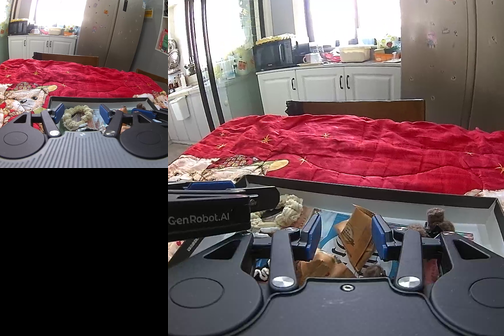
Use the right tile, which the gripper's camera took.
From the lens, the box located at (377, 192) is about 231 mm away.
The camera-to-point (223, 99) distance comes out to 1745 mm.
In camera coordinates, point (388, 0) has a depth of 1479 mm.
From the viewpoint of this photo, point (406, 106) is 588 mm away.
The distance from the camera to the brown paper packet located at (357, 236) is 178 mm.
